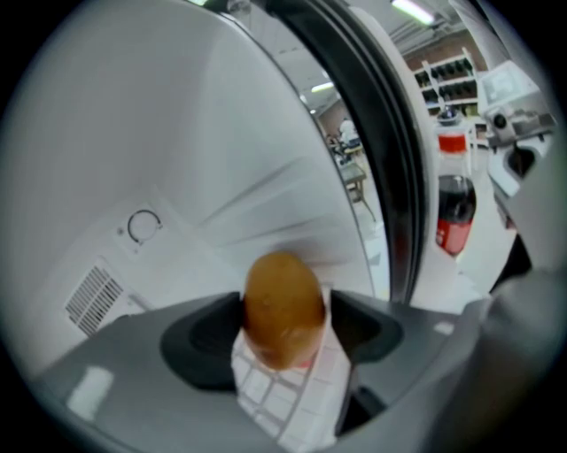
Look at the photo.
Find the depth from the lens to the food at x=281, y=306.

2.8 in

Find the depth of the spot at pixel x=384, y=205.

3.0 in

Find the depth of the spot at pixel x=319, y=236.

4.0 in

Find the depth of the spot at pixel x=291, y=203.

3.6 in

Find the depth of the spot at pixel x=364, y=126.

2.2 in

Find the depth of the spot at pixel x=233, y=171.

3.5 in

